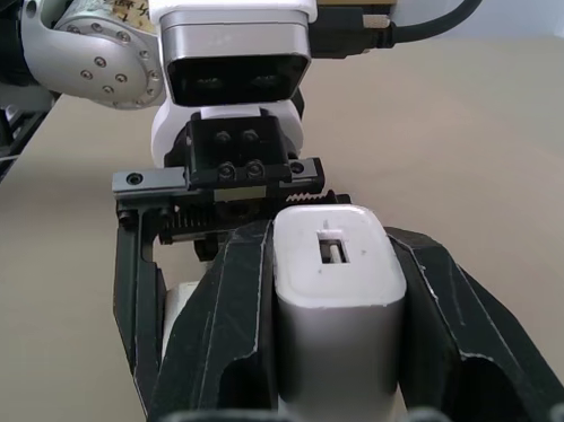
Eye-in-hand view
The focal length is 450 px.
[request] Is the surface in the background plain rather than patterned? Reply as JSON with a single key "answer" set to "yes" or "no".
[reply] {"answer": "yes"}
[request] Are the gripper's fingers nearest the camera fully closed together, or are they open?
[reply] The fingers are partly open, with a white object between them.
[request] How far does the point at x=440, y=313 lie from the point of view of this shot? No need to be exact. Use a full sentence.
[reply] The z-distance from the camera to the point at x=440, y=313 is 6 cm.
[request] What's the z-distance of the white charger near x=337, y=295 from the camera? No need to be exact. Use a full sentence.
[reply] The depth at the white charger near x=337, y=295 is 7 cm.
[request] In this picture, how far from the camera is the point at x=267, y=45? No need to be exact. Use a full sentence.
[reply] The photo places the point at x=267, y=45 at a depth of 12 cm.
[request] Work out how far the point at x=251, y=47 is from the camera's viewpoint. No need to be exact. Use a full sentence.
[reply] The camera sees the point at x=251, y=47 at a depth of 12 cm.
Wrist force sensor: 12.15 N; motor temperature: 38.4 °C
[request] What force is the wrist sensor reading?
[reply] The wrist force sensor is reading 12.15 N.
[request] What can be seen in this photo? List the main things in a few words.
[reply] White block-shaped object, black gripper fingers, robot arm, camera module, black cable, beige surface
